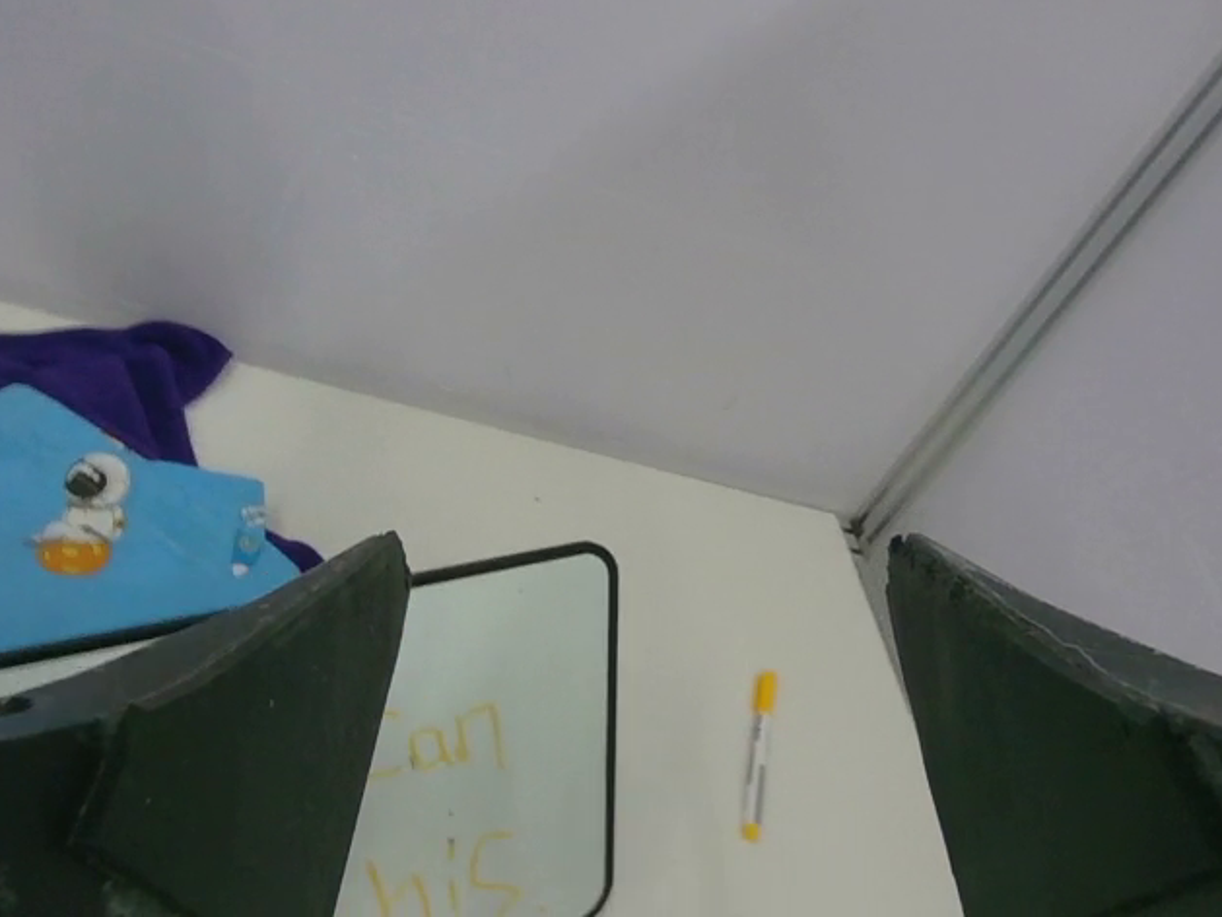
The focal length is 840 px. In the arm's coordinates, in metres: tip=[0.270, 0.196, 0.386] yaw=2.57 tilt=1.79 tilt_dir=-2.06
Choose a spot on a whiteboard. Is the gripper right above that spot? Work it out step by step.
Whiteboard: pixel (482, 830)
Where the gripper would land: below the picture
Error right in the picture: about 0.025 m
Error up in the picture: about 0.094 m
Picture right, in the arm's axes = (cos(yaw), sin(yaw)) = (cos(2.57), sin(2.57)) = (-0.841, 0.541)
Picture up, in the arm's axes = (-sin(yaw), cos(yaw)) = (-0.541, -0.841)
Move = error right * picture right + error up * picture up = 0.025 * (-0.841, 0.541) + 0.094 * (-0.541, -0.841) = (-0.072, -0.066) m
Goal = tip + move = (0.270, 0.196) + (-0.072, -0.066) = (0.198, 0.130) m
Length of the move = sqrt((-0.072)^2 + (-0.066)^2) = 0.098 m
Lined up (within 0.02 m)? 0.098 >= 0.02, so no
